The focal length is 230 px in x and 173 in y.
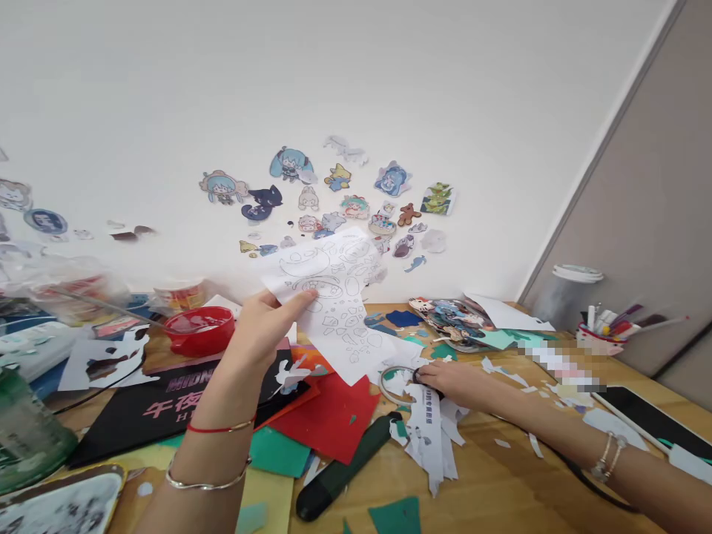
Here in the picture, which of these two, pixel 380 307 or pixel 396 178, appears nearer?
pixel 396 178

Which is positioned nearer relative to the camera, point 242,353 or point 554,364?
point 242,353

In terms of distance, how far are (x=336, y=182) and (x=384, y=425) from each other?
1.906 feet

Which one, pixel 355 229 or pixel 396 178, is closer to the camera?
pixel 355 229

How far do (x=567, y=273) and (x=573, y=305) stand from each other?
4.63 inches

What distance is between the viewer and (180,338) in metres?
0.411

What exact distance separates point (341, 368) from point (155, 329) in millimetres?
465

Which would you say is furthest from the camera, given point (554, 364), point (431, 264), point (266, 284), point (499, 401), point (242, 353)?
point (431, 264)

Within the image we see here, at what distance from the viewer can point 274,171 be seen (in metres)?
0.495

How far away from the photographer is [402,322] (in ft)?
2.022

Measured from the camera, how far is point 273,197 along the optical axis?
0.524m

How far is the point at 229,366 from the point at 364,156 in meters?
0.535

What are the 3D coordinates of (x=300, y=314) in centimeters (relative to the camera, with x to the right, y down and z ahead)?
(-6.1, 7.2, 26.5)

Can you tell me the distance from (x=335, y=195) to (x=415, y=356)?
0.496 metres

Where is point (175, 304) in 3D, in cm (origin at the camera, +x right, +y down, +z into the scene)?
(-39.4, 11.0, 52.9)

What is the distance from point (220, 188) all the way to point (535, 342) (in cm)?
82.7

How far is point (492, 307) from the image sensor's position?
25.44 inches

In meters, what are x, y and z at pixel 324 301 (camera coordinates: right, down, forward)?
(-0.036, 0.054, 0.274)

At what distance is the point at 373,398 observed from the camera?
0.371 metres

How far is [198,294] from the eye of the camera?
55.0cm

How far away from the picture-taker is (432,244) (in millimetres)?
633

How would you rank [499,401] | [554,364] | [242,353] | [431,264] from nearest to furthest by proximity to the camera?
[242,353]
[499,401]
[554,364]
[431,264]

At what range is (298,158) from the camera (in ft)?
1.602
